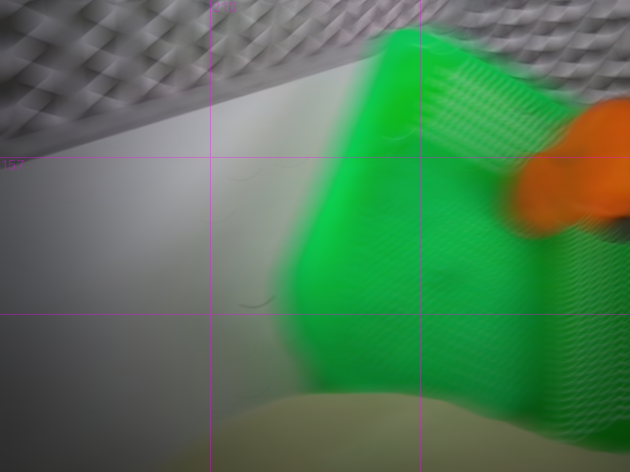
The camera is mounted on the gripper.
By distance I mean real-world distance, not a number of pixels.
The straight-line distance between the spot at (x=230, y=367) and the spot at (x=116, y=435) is 8.1 cm.
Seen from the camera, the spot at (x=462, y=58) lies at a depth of 53.2 cm.
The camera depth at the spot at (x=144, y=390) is 39.5 cm.
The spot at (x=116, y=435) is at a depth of 37.4 cm.
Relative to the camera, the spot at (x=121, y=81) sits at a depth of 51.0 cm.
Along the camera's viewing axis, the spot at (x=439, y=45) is 52.7 cm out.
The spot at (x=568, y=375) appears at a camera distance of 44.3 cm.
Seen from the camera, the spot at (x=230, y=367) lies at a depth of 42.0 cm.
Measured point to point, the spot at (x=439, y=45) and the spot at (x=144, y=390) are 35.7 cm apart.
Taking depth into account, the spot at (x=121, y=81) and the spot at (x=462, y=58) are 28.5 cm apart.
